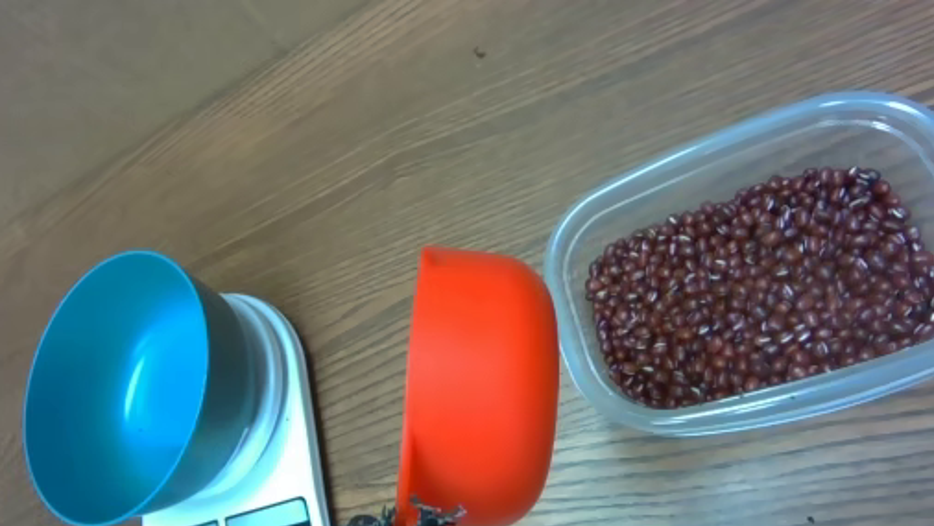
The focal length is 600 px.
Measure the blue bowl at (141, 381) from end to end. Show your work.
Actual size ≈ 16.5 cm
Edges: (51, 509), (211, 289)
Apparent size = √((211 - 51)² + (509 - 289)²) = 272 px
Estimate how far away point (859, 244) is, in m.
0.249
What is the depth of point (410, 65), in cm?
44.1
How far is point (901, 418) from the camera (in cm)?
25.9
